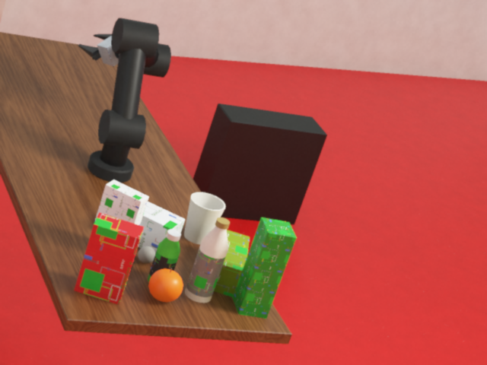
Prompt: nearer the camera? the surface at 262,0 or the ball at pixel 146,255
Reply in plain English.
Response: The ball at pixel 146,255 is closer to the camera.

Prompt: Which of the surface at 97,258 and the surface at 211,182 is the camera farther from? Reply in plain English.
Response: The surface at 211,182 is farther.

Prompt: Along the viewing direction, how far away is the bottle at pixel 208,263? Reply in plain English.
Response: 301 centimeters, roughly.

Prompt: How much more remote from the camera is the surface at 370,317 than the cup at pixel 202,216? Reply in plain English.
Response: 141 centimeters, approximately.

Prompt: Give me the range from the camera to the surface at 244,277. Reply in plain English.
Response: About 306 centimeters from the camera.

